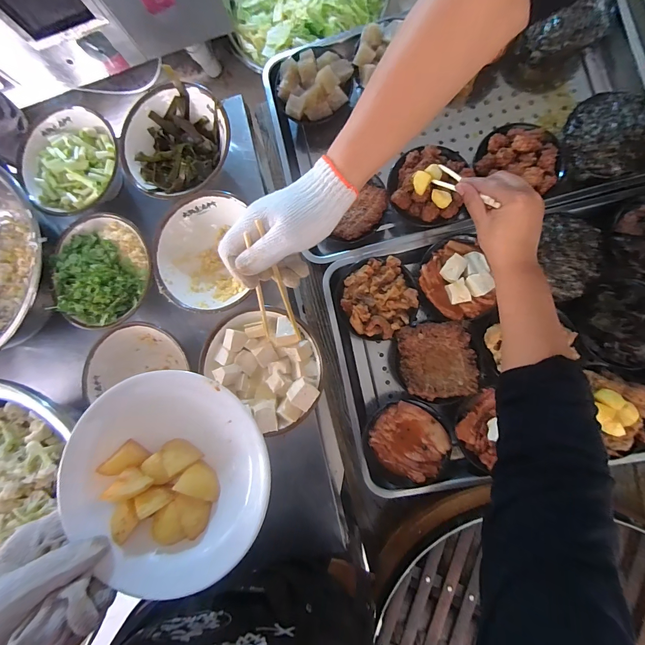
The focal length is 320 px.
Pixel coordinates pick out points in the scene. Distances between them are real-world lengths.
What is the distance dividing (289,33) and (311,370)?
4.234 feet

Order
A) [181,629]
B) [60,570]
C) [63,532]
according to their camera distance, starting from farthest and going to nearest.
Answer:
[181,629] → [63,532] → [60,570]

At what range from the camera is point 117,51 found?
1142 mm

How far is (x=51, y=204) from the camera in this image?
1.783 feet

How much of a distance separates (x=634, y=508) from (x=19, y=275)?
3.815 feet

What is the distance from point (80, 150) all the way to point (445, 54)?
22.14 inches

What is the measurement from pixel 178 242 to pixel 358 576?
1.966ft

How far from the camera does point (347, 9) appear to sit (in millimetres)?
1040

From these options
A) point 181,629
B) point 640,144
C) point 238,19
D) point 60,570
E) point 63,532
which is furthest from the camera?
point 238,19

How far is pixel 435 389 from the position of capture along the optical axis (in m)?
0.49

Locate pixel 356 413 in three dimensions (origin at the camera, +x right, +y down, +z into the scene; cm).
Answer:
(5.5, 14.8, 52.3)

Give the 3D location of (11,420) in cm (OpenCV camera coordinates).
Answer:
(-45.4, 14.3, 46.7)

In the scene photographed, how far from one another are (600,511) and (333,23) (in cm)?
139.9

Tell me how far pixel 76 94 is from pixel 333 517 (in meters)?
1.90

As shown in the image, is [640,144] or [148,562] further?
[640,144]

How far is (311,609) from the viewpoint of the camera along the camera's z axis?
0.41 m

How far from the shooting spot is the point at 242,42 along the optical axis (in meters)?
1.22

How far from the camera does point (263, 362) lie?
46.8 centimetres

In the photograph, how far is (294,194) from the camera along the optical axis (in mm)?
295

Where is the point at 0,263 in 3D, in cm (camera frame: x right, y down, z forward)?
(-62.4, -11.4, 62.1)

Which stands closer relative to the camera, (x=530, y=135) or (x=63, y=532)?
(x=63, y=532)

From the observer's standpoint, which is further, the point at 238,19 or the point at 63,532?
the point at 238,19

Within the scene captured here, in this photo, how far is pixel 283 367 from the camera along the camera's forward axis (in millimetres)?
465
